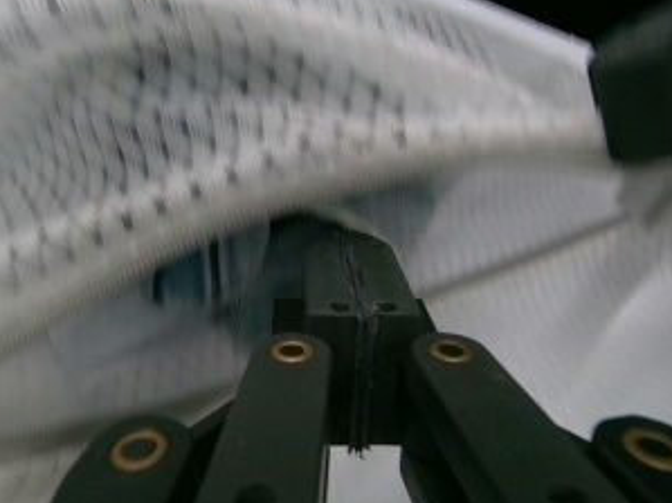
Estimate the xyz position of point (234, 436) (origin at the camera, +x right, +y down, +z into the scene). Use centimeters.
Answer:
(-1.2, 2.3, 5.9)

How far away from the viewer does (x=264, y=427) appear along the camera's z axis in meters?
0.061

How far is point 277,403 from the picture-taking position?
66mm

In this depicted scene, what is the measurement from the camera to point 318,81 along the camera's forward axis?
0.128 meters

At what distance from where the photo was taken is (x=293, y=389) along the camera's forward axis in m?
0.069

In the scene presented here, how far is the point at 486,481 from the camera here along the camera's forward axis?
0.052 m

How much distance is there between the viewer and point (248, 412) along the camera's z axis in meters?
0.063

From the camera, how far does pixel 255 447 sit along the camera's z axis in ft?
0.189

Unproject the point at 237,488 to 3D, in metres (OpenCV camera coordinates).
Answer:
(-0.011, 0.025, 0.051)

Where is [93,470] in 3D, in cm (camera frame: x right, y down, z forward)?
(-2.9, 2.6, 5.6)

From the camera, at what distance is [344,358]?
0.286 feet

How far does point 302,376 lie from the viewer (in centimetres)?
7.2
